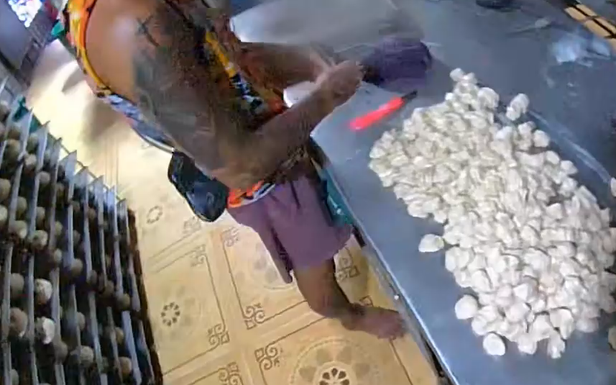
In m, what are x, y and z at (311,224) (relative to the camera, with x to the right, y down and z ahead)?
(0.008, 0.070, 0.992)

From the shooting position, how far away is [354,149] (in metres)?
0.904

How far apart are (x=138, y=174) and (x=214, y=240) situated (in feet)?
2.694

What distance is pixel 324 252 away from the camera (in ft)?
3.503

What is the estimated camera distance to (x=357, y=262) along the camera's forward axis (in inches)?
62.71

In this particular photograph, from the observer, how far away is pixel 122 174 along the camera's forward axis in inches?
95.18

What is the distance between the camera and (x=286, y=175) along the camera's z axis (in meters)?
0.848

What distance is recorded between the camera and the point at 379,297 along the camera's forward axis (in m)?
1.544

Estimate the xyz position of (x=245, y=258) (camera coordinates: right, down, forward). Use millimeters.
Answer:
(-262, 265, 1818)

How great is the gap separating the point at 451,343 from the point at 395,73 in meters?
0.631

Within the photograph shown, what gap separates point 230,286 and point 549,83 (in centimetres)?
139.2

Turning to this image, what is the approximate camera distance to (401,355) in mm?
1405

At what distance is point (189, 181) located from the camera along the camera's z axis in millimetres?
879

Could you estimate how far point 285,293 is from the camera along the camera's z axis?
168.9 centimetres

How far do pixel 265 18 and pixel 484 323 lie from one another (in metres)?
1.070

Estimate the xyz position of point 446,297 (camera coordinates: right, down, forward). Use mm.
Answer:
(225, 172, 685)

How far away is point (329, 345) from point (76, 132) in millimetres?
2572
